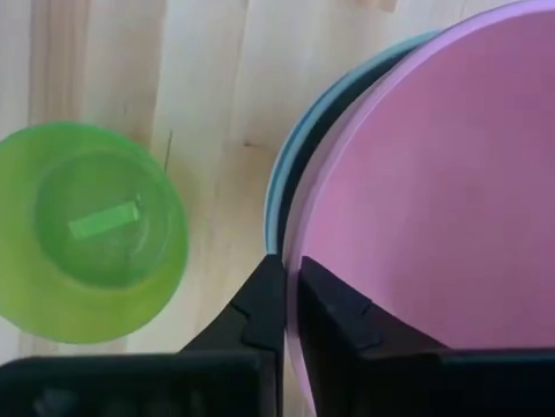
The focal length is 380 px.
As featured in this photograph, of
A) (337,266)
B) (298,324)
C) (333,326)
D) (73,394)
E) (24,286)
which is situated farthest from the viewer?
(24,286)

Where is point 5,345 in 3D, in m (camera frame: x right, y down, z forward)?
(-0.180, 0.091, 0.240)

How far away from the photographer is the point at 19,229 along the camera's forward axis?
0.717ft

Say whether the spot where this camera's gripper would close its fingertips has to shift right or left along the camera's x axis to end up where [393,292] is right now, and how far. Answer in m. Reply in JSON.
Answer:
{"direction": "right", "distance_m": 0.037}

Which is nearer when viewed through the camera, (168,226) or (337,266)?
(337,266)

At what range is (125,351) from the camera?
0.248m

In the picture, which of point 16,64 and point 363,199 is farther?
point 16,64

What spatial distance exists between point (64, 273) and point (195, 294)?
8.4 cm

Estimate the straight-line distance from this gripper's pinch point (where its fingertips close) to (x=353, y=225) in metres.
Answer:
0.030

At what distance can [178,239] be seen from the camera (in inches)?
9.32

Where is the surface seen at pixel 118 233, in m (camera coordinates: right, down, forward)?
(-0.100, 0.016, 0.233)

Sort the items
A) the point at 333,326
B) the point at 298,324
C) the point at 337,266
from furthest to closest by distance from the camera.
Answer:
the point at 337,266, the point at 298,324, the point at 333,326

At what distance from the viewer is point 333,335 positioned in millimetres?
72

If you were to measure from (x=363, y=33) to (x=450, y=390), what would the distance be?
229 millimetres

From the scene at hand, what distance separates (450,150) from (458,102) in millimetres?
17

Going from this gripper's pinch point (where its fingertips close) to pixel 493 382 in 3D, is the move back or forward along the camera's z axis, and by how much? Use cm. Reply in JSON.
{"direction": "back", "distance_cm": 7.2}

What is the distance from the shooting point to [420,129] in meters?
0.127

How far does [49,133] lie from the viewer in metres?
0.193

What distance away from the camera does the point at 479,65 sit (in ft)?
0.385

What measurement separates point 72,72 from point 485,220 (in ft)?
0.747

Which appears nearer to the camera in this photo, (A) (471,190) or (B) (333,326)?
(B) (333,326)

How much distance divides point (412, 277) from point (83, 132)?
0.187 meters

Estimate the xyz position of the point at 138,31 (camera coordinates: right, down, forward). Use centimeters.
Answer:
(-8.2, -10.3, 21.6)

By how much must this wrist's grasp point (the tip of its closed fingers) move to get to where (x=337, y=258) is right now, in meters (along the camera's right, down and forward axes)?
(0.014, -0.001, 0.018)

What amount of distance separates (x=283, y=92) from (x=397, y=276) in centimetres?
13.7

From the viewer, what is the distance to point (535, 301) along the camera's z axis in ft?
0.478

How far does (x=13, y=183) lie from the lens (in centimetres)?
20.4
